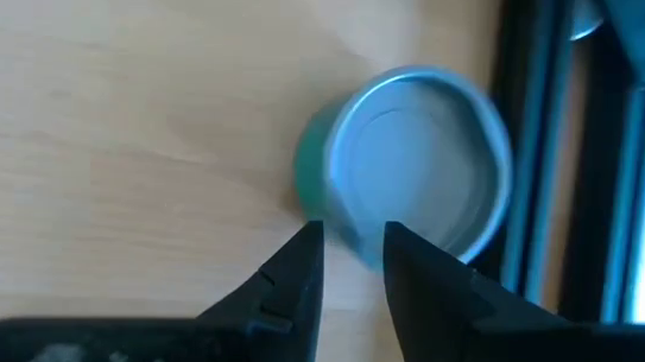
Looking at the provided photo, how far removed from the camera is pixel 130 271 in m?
0.123

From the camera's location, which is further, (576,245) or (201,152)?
(576,245)

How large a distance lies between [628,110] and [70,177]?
0.695ft

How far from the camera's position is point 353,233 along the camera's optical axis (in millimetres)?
109

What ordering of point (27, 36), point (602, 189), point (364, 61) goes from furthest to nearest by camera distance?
1. point (602, 189)
2. point (364, 61)
3. point (27, 36)

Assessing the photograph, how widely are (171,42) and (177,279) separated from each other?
7.7 centimetres

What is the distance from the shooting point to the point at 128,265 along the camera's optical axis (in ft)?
0.403

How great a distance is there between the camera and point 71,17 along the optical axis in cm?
11.3

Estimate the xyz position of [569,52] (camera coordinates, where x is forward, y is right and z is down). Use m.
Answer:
(0.150, 0.097, -0.050)

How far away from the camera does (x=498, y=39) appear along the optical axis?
156mm

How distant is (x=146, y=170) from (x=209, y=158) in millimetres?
20

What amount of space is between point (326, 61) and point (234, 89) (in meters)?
0.034

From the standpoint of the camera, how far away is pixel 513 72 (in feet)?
0.502

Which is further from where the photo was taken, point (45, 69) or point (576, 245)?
point (576, 245)

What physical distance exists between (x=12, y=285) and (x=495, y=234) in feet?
0.537

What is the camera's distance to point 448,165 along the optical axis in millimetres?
124

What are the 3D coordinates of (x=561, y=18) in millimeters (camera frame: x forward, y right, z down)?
(148, 93, -63)

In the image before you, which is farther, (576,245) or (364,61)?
(576,245)

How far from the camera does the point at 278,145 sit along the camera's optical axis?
0.134m

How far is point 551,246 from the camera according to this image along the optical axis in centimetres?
16.5

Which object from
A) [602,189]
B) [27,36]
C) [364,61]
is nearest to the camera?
[27,36]

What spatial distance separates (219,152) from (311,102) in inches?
1.44

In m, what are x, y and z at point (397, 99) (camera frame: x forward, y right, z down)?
(0.117, 0.023, -0.025)
